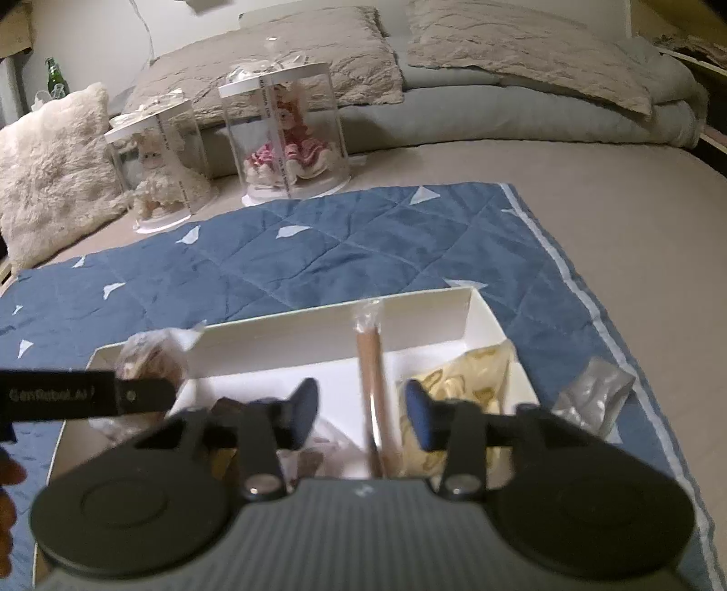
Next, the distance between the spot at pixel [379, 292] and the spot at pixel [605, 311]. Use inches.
Around 8.7 inches

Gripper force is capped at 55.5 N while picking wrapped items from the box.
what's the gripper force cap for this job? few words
55.5 N max

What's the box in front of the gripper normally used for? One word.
Storage

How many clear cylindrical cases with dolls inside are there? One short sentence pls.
There are two clear doll cases.

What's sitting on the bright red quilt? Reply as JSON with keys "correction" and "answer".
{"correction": "the quilt is blue, not red", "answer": "an open white box with items in it"}

